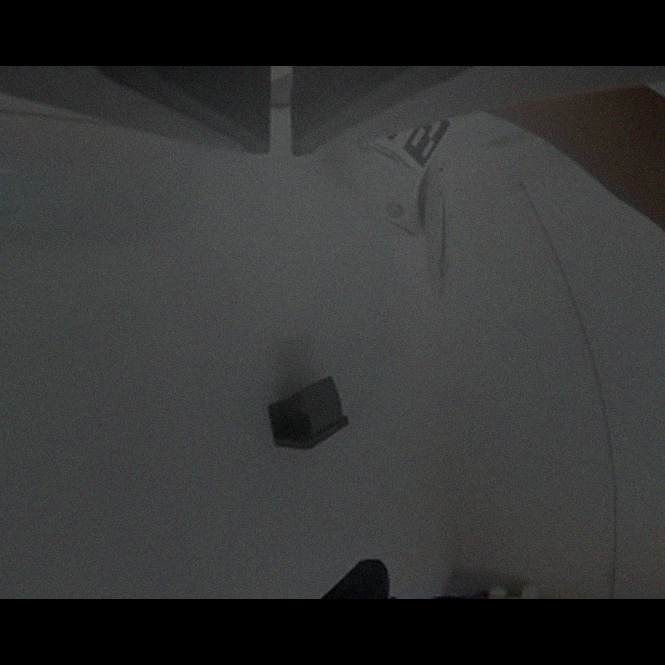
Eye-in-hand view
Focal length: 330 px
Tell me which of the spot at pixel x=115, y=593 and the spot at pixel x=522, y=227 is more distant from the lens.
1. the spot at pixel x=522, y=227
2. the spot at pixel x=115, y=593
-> 1
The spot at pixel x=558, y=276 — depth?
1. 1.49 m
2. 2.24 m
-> 1
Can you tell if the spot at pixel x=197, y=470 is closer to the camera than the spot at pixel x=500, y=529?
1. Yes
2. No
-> 1
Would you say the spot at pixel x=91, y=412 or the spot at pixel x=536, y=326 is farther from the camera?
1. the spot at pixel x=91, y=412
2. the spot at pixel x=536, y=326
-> 2
